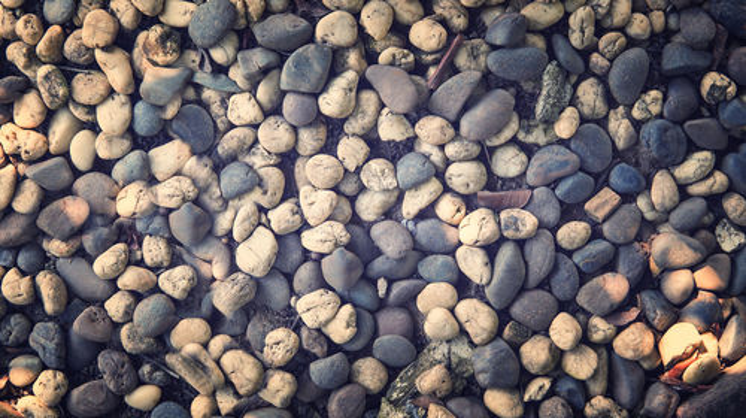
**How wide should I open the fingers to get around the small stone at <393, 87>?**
2.4 cm

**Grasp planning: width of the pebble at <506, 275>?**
2.0 cm

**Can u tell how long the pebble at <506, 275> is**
4.5 cm

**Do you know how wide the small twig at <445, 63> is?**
0.6 cm

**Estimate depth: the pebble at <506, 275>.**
44.7 cm

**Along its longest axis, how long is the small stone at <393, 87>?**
4.0 cm

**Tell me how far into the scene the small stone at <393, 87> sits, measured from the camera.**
45.0 cm

